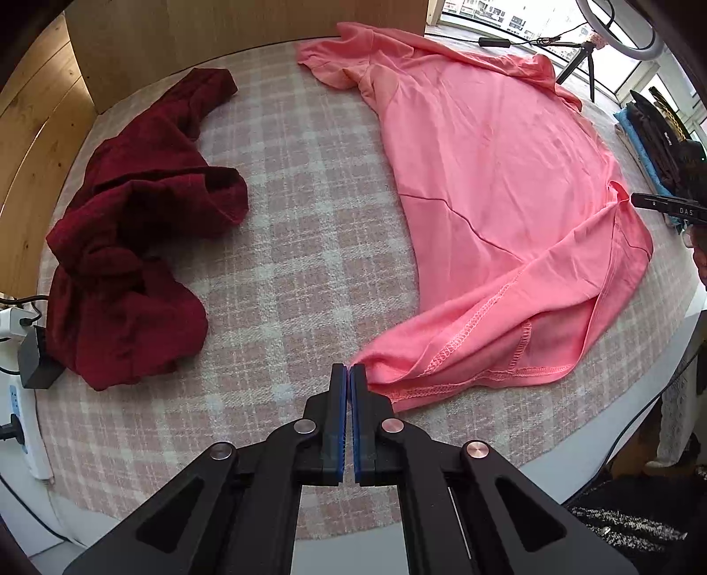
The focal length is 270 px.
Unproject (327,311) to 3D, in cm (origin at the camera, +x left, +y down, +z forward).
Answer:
(1.6, 0.9, 17.6)

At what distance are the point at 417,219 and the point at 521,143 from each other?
0.188 metres

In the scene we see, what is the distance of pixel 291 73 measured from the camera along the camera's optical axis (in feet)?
0.784

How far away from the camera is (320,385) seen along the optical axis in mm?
166

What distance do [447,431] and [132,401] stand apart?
23.8 cm

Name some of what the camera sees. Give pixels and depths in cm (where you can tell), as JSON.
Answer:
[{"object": "checked tablecloth", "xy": [287, 230], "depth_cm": 18.8}, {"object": "crumpled dark red garment", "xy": [133, 230], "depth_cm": 13.9}, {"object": "power strip", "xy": [18, 398]}, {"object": "pink shirt", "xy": [486, 155], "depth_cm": 21.7}]

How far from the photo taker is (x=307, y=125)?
21.4 centimetres

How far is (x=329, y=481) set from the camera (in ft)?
0.224

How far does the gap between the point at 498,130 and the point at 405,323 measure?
0.249 meters

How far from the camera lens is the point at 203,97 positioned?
0.603ft

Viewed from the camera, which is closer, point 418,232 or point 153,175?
point 153,175

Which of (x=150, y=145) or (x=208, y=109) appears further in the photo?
(x=208, y=109)

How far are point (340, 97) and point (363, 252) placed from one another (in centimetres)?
18.4

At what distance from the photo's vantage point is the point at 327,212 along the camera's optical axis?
19.2 cm

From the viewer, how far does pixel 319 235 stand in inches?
7.39

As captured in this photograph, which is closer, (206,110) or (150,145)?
(150,145)

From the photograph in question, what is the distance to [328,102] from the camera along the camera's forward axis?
0.737 ft

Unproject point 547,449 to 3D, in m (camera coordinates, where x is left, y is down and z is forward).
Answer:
(-0.165, 0.127, 0.157)
